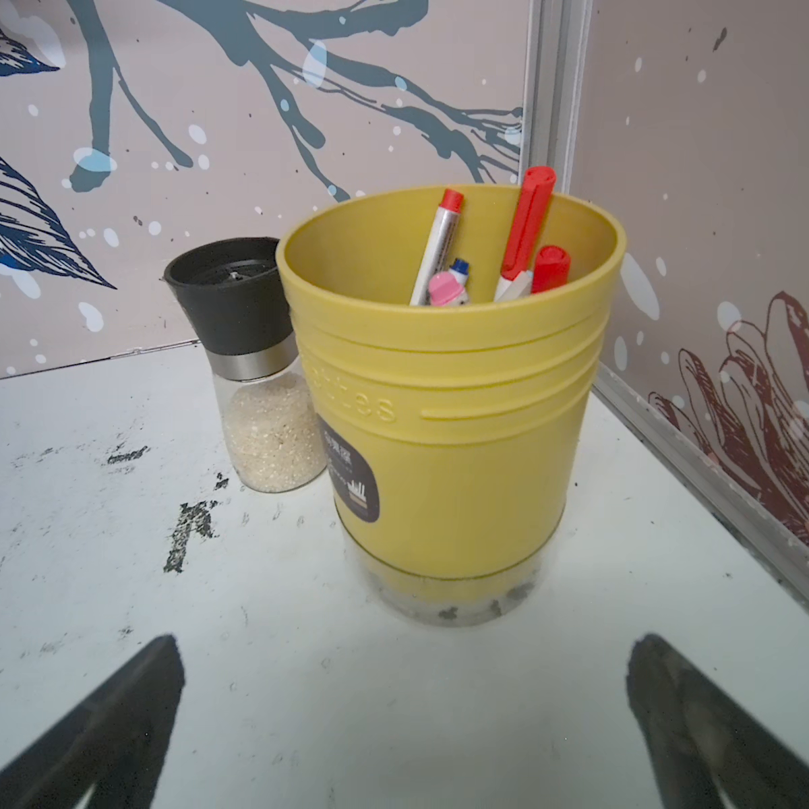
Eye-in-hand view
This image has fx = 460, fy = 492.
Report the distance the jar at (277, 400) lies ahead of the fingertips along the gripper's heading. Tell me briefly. Close to 161 millimetres.
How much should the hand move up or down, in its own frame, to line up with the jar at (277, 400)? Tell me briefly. You'd move 25 millimetres down.
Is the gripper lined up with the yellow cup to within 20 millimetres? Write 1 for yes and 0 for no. 0
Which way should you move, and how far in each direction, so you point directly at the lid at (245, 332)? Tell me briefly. The move is 75 millimetres left and 15 millimetres up.
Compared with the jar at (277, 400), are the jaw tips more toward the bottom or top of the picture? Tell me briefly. The jaw tips are nearer the bottom of the picture than the jar at (277, 400).
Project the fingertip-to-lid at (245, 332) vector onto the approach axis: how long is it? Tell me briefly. Something like 148 millimetres.
